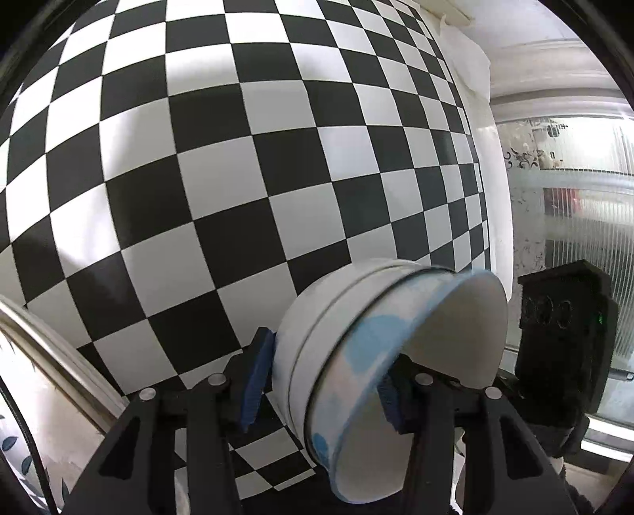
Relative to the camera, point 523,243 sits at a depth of 41.1 cm.
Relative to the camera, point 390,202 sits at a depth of 17.4 cm.
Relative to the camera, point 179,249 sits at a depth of 11.1 cm.
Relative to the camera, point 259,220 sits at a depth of 13.0 cm.
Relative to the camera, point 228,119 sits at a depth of 11.1 cm.
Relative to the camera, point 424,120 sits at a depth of 18.7 cm.
